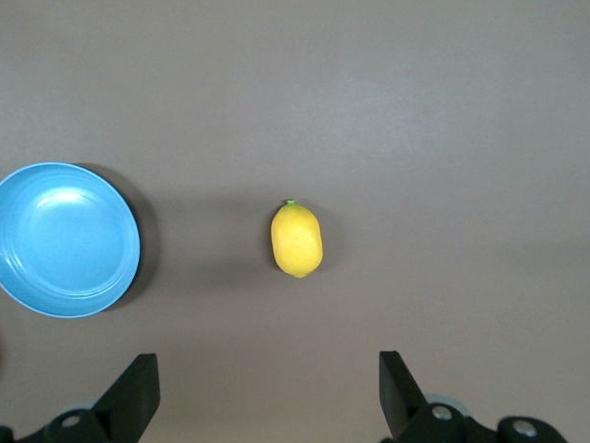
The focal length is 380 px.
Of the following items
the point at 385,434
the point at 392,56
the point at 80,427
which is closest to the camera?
the point at 80,427

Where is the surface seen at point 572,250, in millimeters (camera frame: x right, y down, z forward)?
(360, 37, 484)

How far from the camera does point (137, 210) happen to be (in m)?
0.481

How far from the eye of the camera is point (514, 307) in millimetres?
498

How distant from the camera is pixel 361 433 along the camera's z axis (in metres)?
0.531

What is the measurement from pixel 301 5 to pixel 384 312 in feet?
1.302

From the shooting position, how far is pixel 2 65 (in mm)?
453

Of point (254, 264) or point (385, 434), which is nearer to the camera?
point (254, 264)

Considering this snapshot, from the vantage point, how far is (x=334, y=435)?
0.533m

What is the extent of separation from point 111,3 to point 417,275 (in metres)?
0.505

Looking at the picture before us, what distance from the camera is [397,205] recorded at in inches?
18.76

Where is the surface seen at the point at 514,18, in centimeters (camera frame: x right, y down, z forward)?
(25.9, -23.9, 43.8)

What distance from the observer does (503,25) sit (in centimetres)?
43.9

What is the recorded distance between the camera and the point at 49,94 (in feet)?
1.503

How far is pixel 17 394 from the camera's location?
52.8cm

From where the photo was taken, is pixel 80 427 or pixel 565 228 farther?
pixel 565 228

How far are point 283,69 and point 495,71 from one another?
0.836 ft

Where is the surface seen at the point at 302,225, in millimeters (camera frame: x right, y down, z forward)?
(8, 5, 430)

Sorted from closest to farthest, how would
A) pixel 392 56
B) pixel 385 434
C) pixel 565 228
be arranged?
pixel 392 56
pixel 565 228
pixel 385 434

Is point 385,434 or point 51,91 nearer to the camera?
point 51,91

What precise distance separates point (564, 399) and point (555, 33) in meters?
0.482

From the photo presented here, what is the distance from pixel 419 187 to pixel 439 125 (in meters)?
0.078

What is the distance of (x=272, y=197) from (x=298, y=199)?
33 millimetres
